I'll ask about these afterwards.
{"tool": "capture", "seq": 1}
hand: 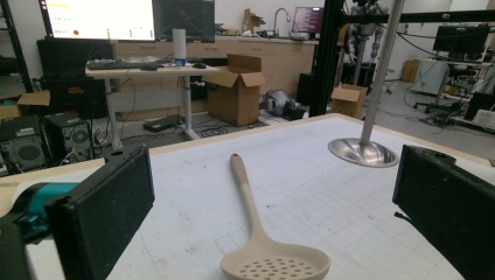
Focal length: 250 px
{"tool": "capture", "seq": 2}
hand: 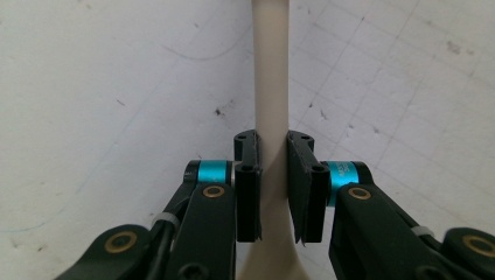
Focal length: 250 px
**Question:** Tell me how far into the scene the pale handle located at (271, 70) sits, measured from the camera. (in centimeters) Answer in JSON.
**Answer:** {"value_cm": 10}

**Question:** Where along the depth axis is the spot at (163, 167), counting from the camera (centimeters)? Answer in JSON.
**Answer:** {"value_cm": 14}

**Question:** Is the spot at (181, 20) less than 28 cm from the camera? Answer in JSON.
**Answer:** {"value": true}

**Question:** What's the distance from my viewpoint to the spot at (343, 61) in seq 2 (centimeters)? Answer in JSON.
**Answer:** {"value_cm": 15}

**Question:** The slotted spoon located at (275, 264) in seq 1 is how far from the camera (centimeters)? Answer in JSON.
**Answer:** {"value_cm": 26}

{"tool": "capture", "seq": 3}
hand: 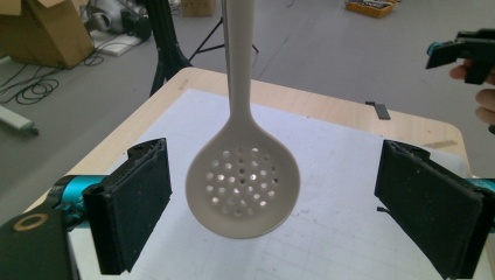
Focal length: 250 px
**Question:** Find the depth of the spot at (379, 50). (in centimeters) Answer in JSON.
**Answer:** {"value_cm": 187}

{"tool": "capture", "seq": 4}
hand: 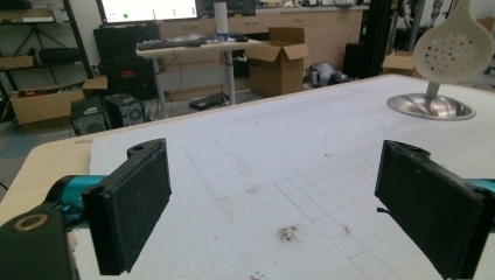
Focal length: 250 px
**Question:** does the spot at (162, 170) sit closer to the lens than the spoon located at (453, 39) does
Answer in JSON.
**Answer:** {"value": true}

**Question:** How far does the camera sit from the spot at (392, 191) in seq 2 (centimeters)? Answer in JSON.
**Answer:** {"value_cm": 13}

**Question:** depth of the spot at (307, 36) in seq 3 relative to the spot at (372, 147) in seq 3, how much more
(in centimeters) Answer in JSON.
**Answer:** {"value_cm": 165}

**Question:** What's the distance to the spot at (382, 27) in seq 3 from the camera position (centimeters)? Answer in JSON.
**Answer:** {"value_cm": 214}

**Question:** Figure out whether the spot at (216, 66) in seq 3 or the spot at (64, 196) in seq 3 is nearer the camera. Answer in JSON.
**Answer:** {"value": "spot at (64, 196) in seq 3"}

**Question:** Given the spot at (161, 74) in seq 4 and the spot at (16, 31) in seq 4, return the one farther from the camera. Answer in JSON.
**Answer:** {"value": "spot at (16, 31) in seq 4"}

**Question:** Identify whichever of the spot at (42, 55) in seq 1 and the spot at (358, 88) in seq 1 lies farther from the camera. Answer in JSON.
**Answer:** {"value": "spot at (358, 88) in seq 1"}

